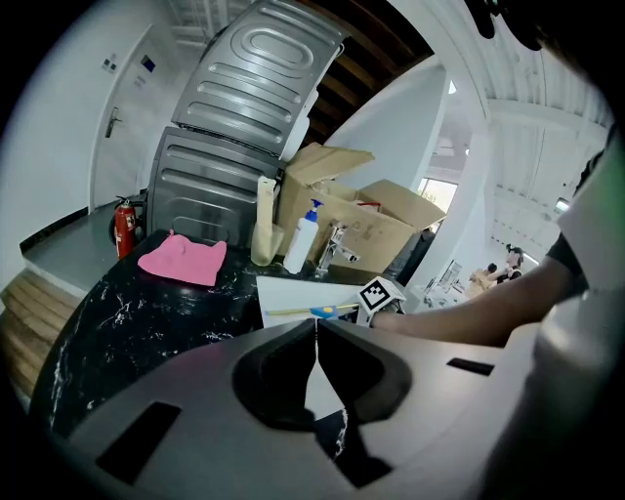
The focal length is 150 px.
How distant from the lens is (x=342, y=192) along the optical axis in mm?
981

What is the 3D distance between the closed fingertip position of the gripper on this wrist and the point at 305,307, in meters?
0.211

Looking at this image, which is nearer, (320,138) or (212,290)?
(212,290)

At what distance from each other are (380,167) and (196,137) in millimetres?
1226

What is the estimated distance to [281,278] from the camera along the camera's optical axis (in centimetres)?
36.5

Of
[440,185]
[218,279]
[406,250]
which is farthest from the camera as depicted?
[440,185]

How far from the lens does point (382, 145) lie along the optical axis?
106.9 centimetres

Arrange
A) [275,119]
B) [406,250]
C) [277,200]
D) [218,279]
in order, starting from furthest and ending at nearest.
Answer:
1. [406,250]
2. [277,200]
3. [275,119]
4. [218,279]

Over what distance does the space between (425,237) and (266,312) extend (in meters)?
1.875

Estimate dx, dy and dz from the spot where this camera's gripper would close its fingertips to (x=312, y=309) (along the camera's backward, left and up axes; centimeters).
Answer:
(-19.5, 0.6, -8.1)

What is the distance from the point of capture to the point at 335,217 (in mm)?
460

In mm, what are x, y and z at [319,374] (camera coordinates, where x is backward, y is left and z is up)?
(-165, -11, -175)

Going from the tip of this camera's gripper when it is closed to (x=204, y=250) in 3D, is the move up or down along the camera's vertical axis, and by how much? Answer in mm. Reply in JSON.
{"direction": "up", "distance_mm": 46}

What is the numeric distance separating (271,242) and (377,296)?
0.883 feet

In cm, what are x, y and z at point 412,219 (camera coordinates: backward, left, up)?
(-66.1, -51.4, 14.3)

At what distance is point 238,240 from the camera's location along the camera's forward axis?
62.6cm

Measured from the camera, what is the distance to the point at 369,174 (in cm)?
116.0

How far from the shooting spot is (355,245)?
0.546 m

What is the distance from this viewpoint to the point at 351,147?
1.452 m

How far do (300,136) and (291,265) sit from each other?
56.8cm

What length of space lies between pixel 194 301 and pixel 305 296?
23.1cm

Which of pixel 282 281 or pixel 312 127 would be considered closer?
pixel 282 281

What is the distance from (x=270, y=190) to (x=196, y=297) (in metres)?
0.235

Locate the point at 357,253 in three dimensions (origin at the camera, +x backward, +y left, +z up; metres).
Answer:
(-0.575, -0.184, -0.025)

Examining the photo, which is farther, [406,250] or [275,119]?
[406,250]

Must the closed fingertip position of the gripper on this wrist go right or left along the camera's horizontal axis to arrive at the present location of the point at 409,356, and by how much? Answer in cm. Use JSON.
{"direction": "right", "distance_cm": 3.3}

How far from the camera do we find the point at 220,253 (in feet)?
0.977
